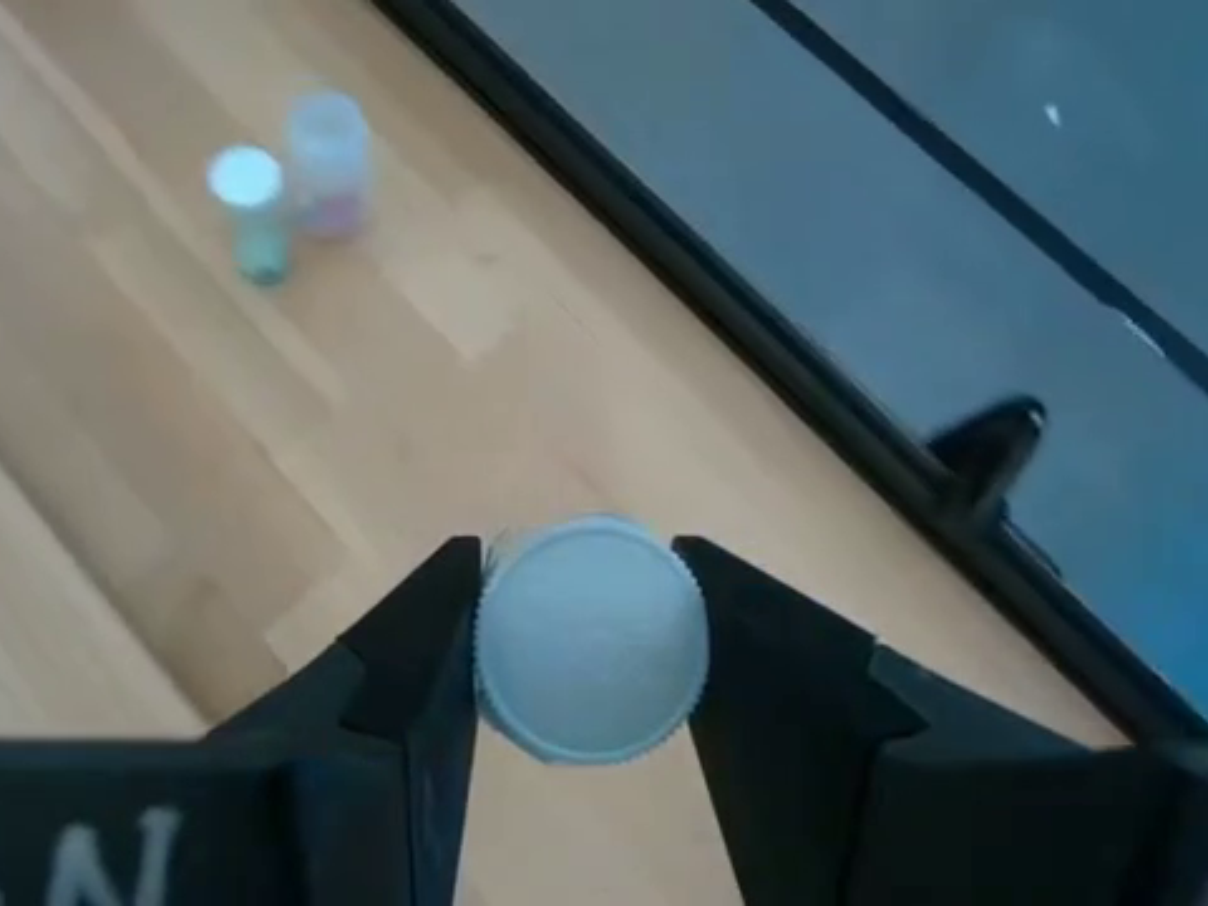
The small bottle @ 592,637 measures 2.6 cm across.
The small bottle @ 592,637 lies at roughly 8.4 cm from the camera.
